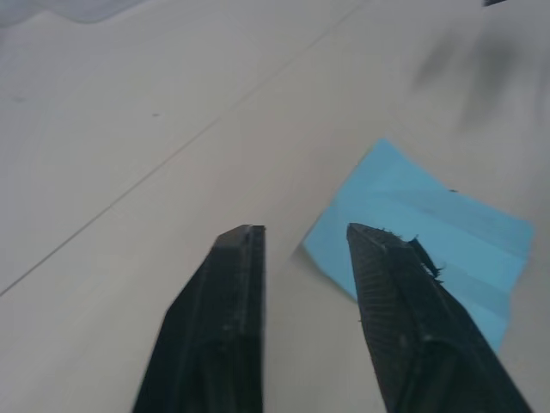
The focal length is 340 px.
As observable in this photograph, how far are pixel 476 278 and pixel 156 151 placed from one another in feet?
0.838

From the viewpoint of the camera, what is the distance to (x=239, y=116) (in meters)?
0.311

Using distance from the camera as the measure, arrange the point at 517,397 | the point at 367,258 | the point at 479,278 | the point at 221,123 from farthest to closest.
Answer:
1. the point at 221,123
2. the point at 479,278
3. the point at 367,258
4. the point at 517,397

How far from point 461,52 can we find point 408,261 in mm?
394

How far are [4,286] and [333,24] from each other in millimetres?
414

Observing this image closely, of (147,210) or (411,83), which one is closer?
(147,210)

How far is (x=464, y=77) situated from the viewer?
345 millimetres

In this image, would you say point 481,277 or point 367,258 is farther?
point 481,277

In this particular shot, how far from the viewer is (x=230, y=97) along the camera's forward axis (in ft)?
1.075

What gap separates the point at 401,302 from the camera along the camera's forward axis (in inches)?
2.47

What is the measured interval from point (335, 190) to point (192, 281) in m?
0.200

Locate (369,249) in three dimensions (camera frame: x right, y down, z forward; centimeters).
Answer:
(2.2, 1.0, 8.0)

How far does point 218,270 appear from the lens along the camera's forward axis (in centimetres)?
6.8

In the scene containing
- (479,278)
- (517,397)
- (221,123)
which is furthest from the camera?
(221,123)

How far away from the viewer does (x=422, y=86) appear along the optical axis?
337 mm

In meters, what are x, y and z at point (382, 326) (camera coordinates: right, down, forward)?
(0.022, 0.025, 0.070)

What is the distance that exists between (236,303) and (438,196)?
234 millimetres

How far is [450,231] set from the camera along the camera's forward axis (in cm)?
23.4

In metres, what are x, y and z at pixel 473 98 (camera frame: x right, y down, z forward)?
(0.195, -0.105, 0.327)

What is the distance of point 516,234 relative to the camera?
232 mm

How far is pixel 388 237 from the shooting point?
8.0cm

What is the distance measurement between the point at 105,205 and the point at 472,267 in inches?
10.26

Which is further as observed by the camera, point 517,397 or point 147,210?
point 147,210
